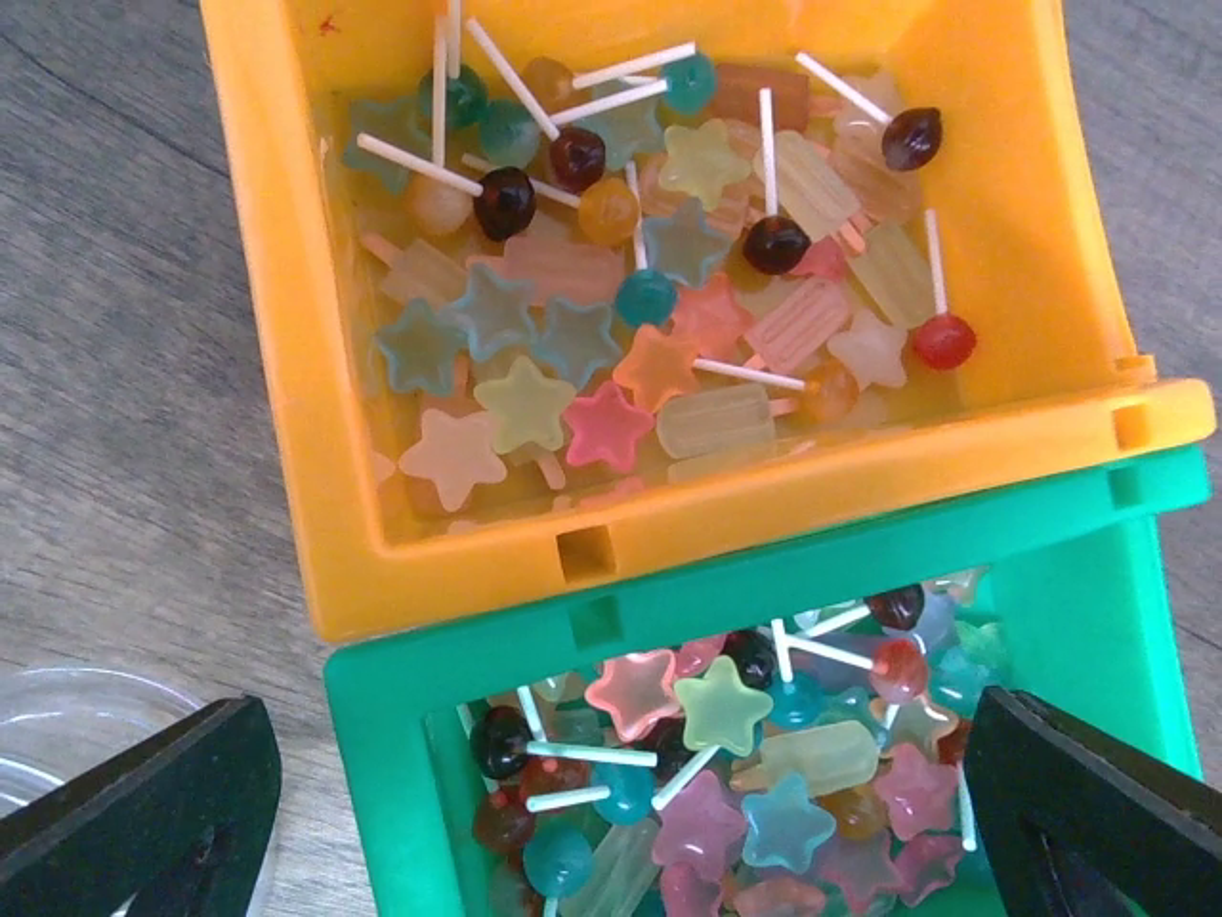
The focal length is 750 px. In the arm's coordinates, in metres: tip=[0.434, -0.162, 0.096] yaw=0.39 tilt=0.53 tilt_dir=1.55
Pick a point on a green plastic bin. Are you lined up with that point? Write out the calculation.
Green plastic bin: at (1075, 587)
Going straight down, the gripper lands at: (544, 635)
Error right in the image ≈ 0.121 m
Error up in the image ≈ 0.009 m
Image right, in the arm's axes = (cos(yaw), sin(yaw)) = (cos(0.39), sin(0.39)) = (0.925, 0.380)
Image up, in the arm's axes = (-sin(yaw), cos(yaw)) = (-0.380, 0.925)
Move = error right * image right + error up * image up = 0.121 * (0.925, 0.380) + 0.009 * (-0.380, 0.925) = (0.109, 0.054) m
Target = tip + move = (0.434, -0.162) + (0.109, 0.054) = (0.543, -0.108) m
Distance to move = sqrt(0.109^2 + 0.054^2) = 0.122 m
Lined up (within 0.02 m)? 0.122 >= 0.02, so no
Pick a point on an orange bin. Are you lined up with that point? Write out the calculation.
Orange bin: at (1066, 348)
Going straight down, the gripper lands at: (544, 635)
Error right in the image ≈ 0.114 m
Error up in the image ≈ 0.064 m
Image right, in the arm's axes = (cos(yaw), sin(yaw)) = (cos(0.39), sin(0.39)) = (0.925, 0.380)
Image up, in the arm's axes = (-sin(yaw), cos(yaw)) = (-0.380, 0.925)
Move = error right * image right + error up * image up = 0.114 * (0.925, 0.380) + 0.064 * (-0.380, 0.925) = (0.081, 0.103) m
Target = tip + move = (0.434, -0.162) + (0.081, 0.103) = (0.515, -0.059) m
Distance to move = sqrt(0.081^2 + 0.103^2) = 0.131 m
Lined up (within 0.02 m)? 0.131 >= 0.02, so no
